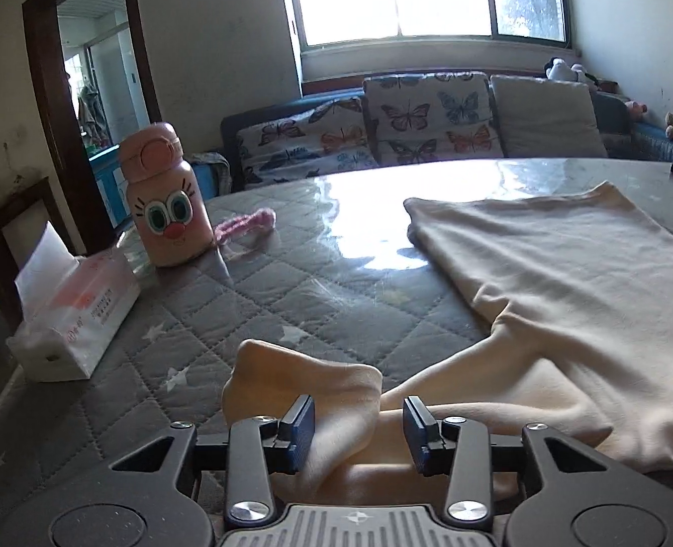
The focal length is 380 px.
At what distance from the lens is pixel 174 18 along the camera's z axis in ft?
5.049

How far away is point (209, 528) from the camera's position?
51mm

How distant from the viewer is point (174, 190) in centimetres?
35.4

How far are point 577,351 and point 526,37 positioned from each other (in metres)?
2.992

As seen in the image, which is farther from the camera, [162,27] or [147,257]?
[162,27]

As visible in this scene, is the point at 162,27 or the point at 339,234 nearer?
the point at 339,234

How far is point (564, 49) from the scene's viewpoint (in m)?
2.111

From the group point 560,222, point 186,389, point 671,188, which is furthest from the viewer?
point 671,188

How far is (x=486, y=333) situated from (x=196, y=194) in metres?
0.322

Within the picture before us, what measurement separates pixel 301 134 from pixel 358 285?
152.7 cm

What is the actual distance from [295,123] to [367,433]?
5.627 ft

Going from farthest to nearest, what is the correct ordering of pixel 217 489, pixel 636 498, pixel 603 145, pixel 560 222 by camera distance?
1. pixel 603 145
2. pixel 560 222
3. pixel 217 489
4. pixel 636 498

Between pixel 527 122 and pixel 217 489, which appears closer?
pixel 217 489

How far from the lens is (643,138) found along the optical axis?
4.880 feet

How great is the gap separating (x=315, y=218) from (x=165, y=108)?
1.873 m

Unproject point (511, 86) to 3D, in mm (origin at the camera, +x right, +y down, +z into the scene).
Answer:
(861, -978, 1583)

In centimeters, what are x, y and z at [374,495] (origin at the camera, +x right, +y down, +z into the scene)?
(1.4, 8.5, 12.6)

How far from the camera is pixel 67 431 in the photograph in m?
0.202

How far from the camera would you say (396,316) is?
0.254 metres

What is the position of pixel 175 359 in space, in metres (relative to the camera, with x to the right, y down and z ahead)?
(-0.119, 0.060, 0.253)

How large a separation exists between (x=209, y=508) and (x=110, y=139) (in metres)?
4.272

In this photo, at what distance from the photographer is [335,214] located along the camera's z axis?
1.405 feet

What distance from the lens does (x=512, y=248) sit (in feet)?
1.010
